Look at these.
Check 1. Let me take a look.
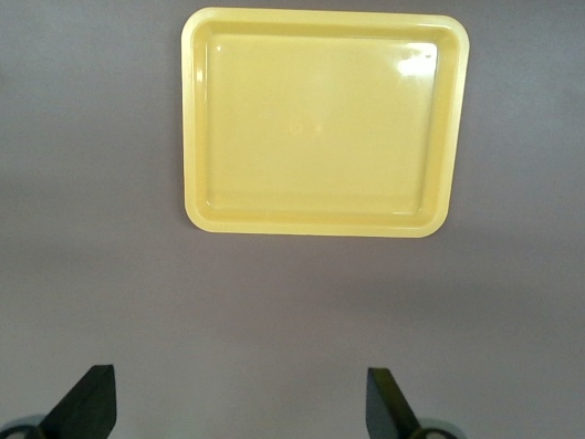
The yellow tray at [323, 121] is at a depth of 21.3 in.
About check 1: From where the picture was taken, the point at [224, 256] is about 22.8 in away.
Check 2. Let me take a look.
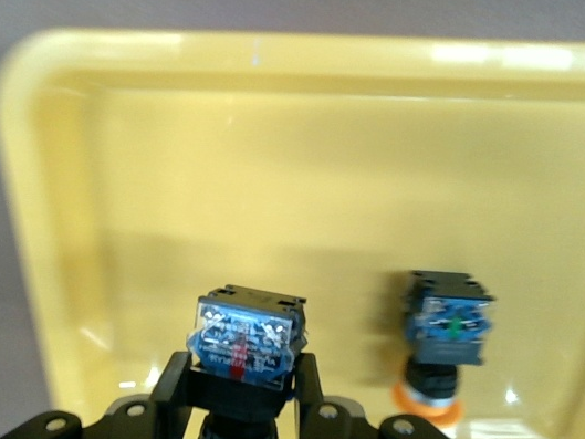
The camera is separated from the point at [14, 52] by 7.2 in.
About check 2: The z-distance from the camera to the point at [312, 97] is 7.9 in.
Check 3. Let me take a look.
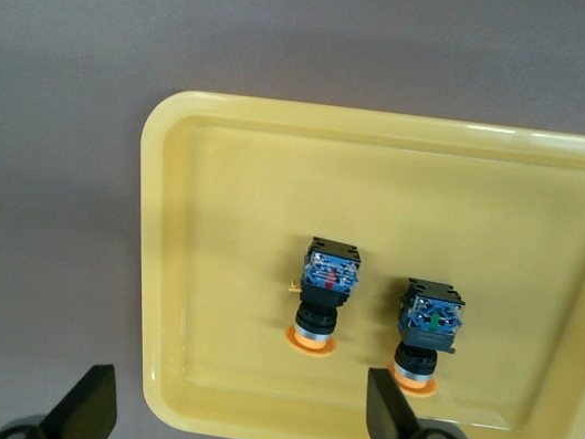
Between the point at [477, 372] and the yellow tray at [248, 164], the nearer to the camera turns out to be the yellow tray at [248, 164].
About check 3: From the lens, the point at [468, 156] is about 11.1 in away.
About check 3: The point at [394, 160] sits 11.3 in from the camera.
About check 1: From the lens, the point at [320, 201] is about 22.3 in away.
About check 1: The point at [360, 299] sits 23.7 in from the camera.
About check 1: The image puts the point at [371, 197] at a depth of 22.4 in.
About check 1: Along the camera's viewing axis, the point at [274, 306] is 23.6 in out.
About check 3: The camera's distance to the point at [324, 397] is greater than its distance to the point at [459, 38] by 3.7 in.
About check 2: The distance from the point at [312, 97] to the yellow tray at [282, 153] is 1.2 in.
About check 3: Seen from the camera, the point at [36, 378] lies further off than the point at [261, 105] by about 4.3 in.
